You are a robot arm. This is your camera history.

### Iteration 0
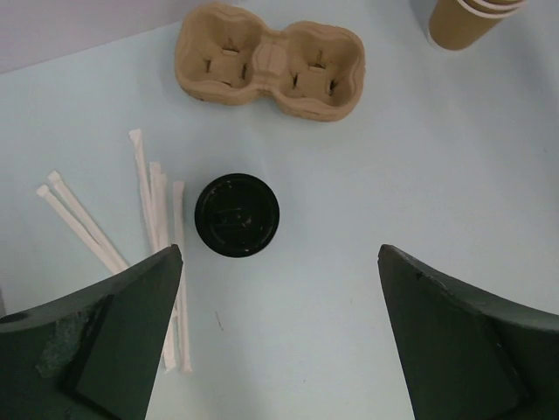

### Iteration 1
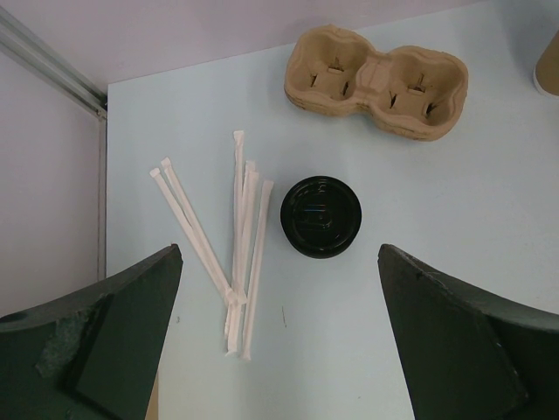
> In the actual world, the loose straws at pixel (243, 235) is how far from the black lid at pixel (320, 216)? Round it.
4 in
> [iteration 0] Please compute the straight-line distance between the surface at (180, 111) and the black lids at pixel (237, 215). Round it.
7 in
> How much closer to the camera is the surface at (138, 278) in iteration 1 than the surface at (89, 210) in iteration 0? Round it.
13 in
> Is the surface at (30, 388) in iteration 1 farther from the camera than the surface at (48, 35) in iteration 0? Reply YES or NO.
NO
